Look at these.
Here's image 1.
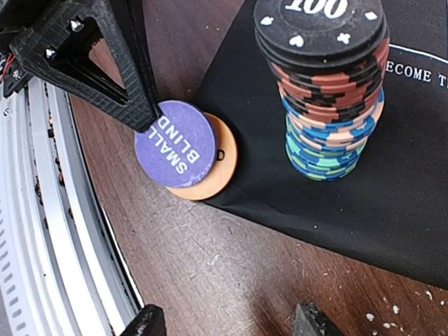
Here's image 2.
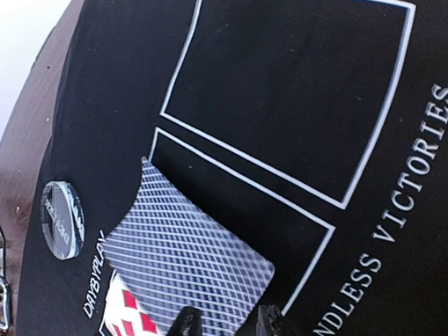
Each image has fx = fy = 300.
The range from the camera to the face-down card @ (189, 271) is 4.4 inches.
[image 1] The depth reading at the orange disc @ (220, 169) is 6.1 inches.
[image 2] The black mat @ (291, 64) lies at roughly 4.0 inches from the camera.
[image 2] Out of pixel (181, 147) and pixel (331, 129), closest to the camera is pixel (331, 129).
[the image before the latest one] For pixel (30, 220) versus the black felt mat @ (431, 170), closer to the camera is the black felt mat @ (431, 170).
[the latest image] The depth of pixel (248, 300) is 3.9 inches.
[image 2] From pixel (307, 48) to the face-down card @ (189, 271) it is 3.7 inches.
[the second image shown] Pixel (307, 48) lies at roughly 3.8 inches from the camera.
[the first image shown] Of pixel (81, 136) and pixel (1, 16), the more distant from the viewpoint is pixel (81, 136).
